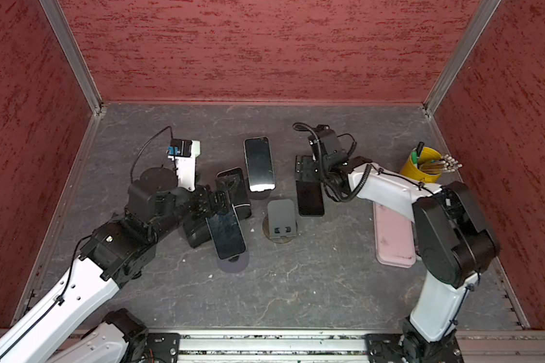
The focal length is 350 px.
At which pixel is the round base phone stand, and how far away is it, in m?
(236, 263), 0.879 m
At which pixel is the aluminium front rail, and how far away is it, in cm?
(199, 353), 76.6 cm
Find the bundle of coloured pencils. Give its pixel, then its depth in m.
(447, 164), 0.864 m
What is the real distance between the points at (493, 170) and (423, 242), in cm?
60.3
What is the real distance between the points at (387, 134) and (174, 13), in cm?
76.9
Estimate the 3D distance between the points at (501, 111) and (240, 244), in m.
0.773
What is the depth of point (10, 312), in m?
0.836
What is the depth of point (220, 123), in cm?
118.1
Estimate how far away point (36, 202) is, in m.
0.935
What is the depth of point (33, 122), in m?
0.912
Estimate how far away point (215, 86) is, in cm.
120.5
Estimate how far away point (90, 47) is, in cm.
108.8
